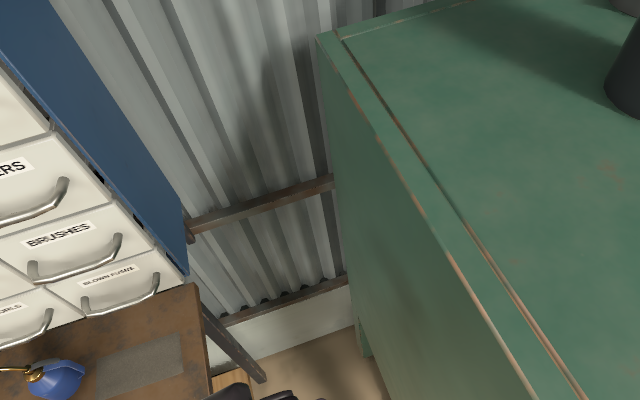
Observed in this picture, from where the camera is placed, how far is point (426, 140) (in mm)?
428

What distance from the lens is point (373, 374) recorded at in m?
1.65

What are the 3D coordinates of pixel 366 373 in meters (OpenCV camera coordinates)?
(0.193, 0.720, 1.654)

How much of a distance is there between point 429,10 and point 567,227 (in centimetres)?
38.4

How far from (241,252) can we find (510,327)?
3.155 feet

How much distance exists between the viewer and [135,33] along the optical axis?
1.989 feet

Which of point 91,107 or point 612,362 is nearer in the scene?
point 612,362

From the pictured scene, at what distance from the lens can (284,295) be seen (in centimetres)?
141.6

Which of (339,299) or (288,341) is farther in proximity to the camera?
(288,341)

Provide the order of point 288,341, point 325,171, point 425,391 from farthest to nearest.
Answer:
point 288,341, point 325,171, point 425,391

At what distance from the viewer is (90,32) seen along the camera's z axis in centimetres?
59.6

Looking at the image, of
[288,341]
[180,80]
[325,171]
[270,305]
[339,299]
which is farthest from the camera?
[288,341]

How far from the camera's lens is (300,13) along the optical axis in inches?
27.41

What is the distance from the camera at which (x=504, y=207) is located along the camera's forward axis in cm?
36.7

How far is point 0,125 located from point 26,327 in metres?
0.43

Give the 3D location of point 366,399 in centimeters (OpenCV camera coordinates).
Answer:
(18.6, 79.9, 159.5)

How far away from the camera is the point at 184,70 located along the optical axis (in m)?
0.71

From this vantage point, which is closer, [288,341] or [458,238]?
[458,238]

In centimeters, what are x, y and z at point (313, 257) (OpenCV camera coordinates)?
(-2.2, 19.2, 133.0)

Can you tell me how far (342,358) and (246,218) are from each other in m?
0.94

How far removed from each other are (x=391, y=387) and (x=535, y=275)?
0.83 m

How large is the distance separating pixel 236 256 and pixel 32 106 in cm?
83.7

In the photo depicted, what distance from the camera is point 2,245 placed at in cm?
51.4
